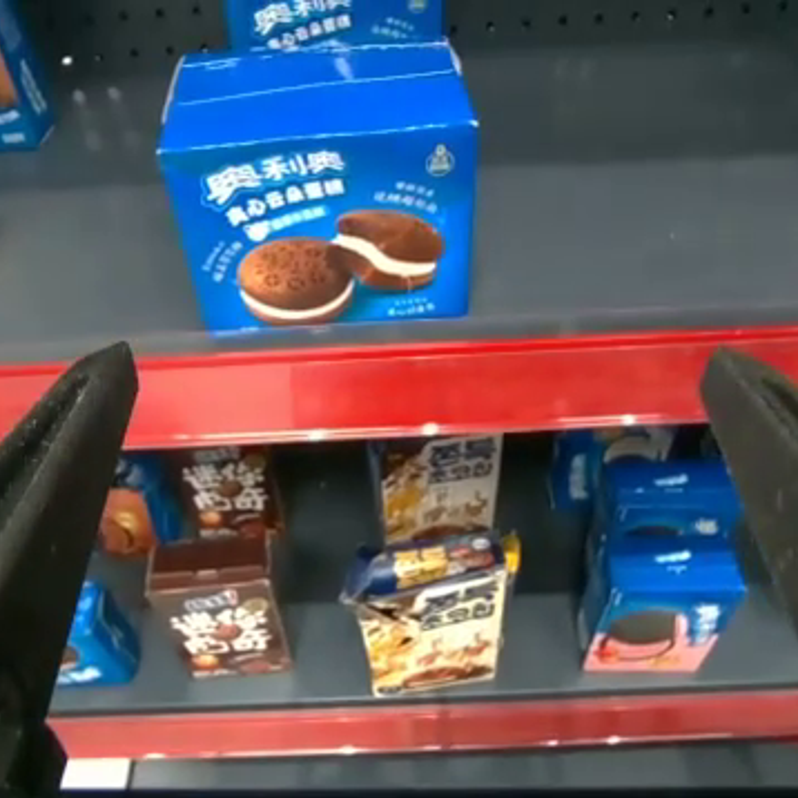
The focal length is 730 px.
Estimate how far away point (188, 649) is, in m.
0.635
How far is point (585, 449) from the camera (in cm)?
70.0
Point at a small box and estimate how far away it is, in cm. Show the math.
Location: (210, 576)
Edges: (162, 618), (274, 599)
Size in pixels = sqrt((274 - 162)^2 + (618 - 599)^2) = 114 px
Real size ≈ 9.4 cm
Distance from the camera = focal length * real size / size in pixels = 730 * 9.4 / 114 = 60.2 cm
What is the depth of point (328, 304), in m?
0.300
